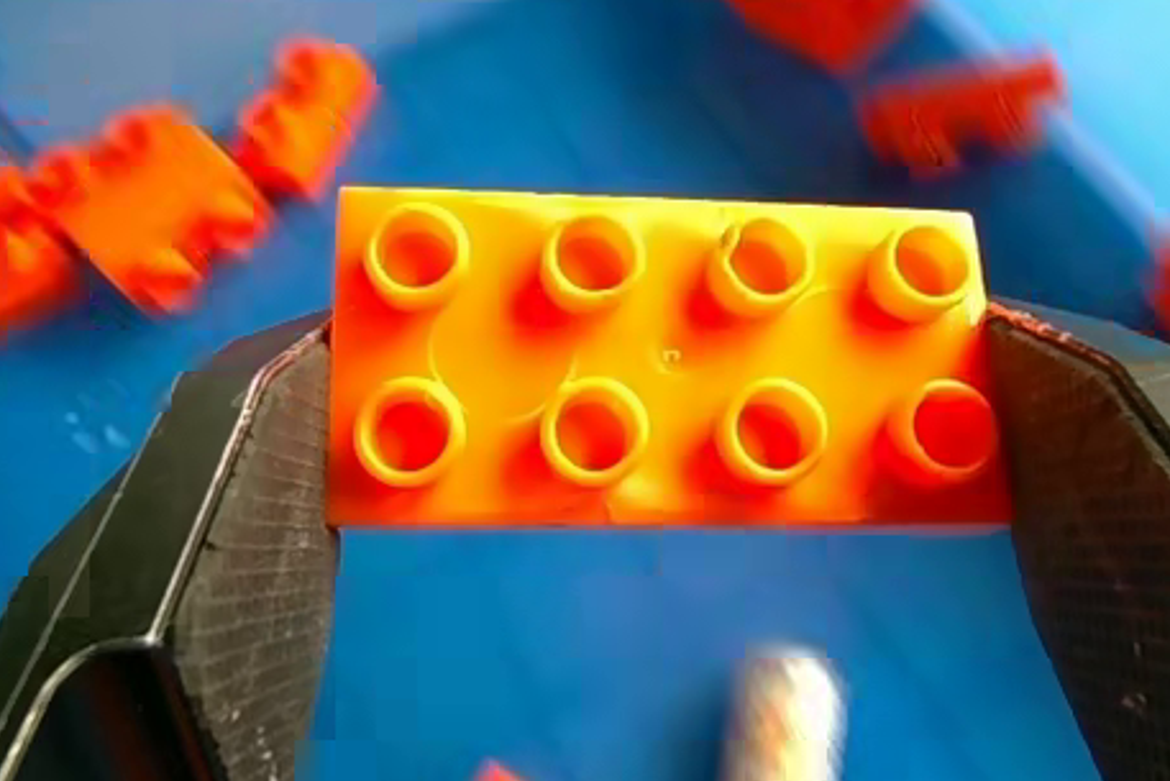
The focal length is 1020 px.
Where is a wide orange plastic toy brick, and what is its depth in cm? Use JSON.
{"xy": [556, 359], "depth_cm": 9.1}
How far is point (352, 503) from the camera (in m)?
0.088
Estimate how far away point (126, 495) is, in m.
0.066
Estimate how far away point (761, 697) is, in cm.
14.0
